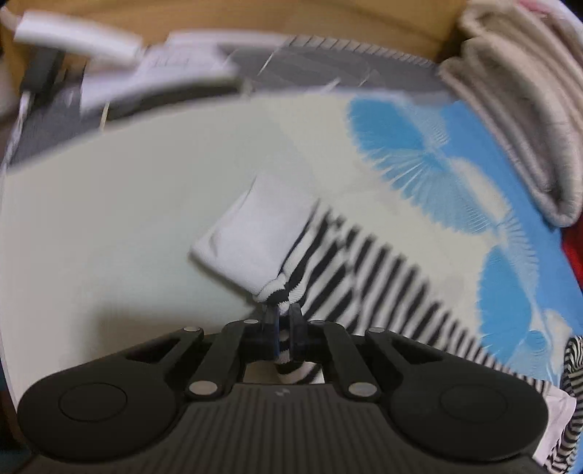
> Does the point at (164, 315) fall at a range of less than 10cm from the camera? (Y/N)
N
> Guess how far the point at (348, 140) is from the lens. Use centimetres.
30.7cm
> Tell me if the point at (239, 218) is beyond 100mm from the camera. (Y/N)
Y
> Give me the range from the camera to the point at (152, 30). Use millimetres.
295mm
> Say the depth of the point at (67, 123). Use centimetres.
22.2cm
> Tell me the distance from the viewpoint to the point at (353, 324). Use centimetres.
20.6cm
